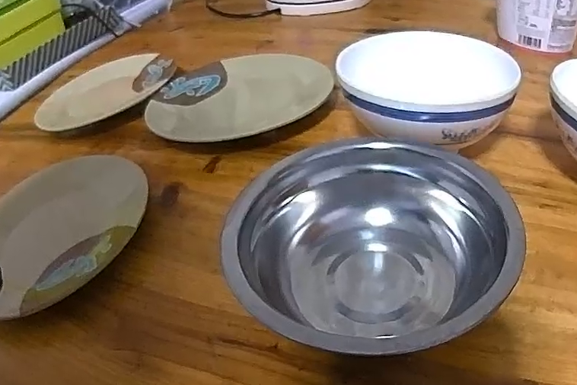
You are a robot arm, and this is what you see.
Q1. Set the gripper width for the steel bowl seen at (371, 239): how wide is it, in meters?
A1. 0.128

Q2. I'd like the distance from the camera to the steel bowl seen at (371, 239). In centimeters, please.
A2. 23.7

